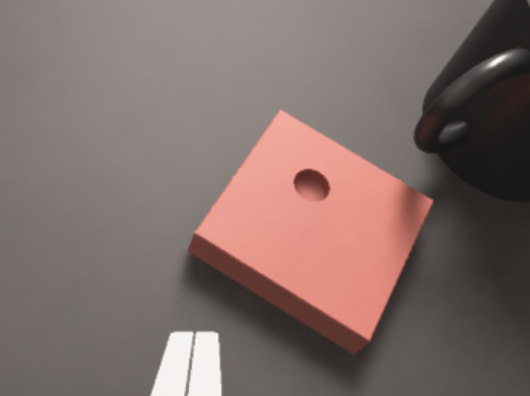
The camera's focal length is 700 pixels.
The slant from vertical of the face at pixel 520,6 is 1°.
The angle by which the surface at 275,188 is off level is 0°.
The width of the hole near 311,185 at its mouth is 1.5 centimetres.
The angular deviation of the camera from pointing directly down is 34°.
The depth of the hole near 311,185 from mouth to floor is 0.6 centimetres.
